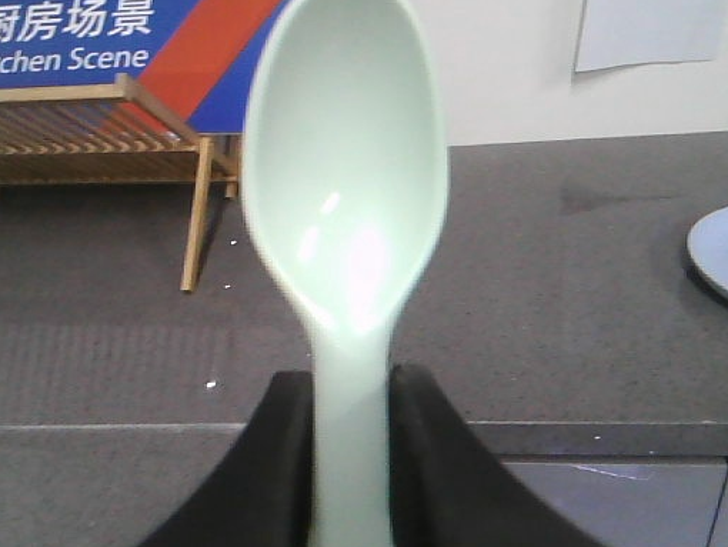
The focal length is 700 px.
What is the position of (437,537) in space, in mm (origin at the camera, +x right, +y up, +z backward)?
(8, -28, -77)

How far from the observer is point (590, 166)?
106.4 cm

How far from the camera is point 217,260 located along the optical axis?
0.94m

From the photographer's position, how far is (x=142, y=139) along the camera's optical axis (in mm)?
868

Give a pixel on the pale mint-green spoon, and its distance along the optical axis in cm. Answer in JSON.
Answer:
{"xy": [350, 199], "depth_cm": 14.6}

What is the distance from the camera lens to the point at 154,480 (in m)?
0.66

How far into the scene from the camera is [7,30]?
100.0cm

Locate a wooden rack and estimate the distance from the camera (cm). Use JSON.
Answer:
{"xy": [64, 140], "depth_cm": 85.9}

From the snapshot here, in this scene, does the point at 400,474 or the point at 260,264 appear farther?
the point at 260,264

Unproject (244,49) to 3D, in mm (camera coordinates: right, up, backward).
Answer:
(-158, 296, -920)

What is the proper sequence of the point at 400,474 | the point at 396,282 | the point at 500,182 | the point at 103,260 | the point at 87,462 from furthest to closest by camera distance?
the point at 500,182
the point at 103,260
the point at 87,462
the point at 396,282
the point at 400,474

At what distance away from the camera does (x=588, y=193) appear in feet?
3.27

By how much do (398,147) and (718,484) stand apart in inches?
26.54

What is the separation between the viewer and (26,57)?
978 mm

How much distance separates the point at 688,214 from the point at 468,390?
43.1 centimetres

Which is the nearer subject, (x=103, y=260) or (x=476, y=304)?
(x=476, y=304)

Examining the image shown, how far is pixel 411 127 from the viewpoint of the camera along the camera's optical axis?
14.6 centimetres

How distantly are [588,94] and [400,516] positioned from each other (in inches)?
43.29

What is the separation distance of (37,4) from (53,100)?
39.3cm
